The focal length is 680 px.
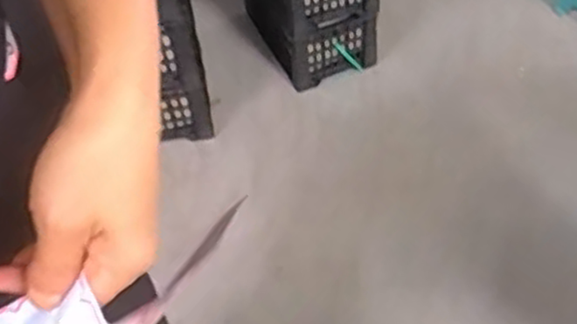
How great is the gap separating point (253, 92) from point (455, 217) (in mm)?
506

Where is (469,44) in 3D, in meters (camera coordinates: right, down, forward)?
(0.420, -0.272, 1.540)

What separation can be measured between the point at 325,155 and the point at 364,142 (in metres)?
0.09

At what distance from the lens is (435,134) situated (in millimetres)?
1436

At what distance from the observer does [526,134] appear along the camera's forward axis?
142.7 centimetres

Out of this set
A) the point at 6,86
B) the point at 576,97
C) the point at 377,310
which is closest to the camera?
the point at 6,86

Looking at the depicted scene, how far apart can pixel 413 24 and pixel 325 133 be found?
342 millimetres

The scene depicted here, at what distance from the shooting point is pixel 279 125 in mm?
1447

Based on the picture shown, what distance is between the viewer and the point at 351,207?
1.34 meters

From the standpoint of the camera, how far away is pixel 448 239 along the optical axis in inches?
50.06

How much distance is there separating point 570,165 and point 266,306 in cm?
69.3

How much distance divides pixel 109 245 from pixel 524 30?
1.47 m

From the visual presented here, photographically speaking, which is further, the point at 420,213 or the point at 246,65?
the point at 246,65

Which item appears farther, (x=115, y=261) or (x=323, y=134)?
(x=323, y=134)

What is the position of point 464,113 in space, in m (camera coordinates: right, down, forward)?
(0.386, -0.108, 1.459)

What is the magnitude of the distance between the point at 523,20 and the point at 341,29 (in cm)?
48.9

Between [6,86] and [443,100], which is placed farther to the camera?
[443,100]

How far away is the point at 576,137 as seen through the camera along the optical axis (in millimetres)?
1411

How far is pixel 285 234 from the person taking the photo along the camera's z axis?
1277mm

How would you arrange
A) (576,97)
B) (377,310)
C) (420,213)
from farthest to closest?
1. (576,97)
2. (420,213)
3. (377,310)

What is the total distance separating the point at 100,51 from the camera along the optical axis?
0.32 meters

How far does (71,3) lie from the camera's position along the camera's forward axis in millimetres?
331

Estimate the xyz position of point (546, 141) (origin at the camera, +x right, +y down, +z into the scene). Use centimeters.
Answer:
(55.3, -4.5, 140.4)
